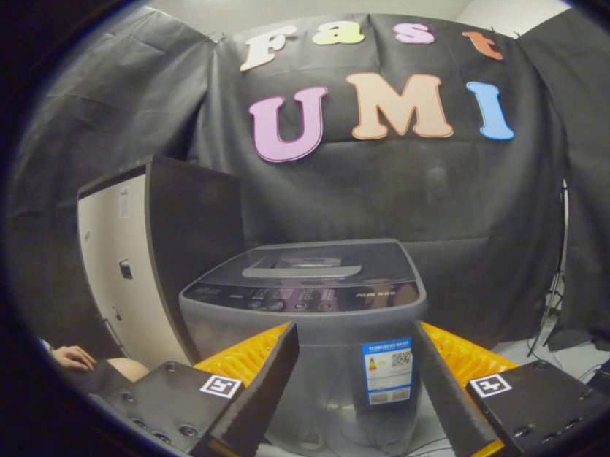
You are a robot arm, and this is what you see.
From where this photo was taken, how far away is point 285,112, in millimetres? Roughly 772 millimetres
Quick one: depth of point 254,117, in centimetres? Roughly 80.6 centimetres
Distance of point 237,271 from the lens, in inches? Roughly 16.8 inches
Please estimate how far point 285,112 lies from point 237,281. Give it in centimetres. Roughly 69.4 centimetres
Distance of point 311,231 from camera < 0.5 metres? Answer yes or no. No
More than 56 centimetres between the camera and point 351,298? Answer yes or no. No
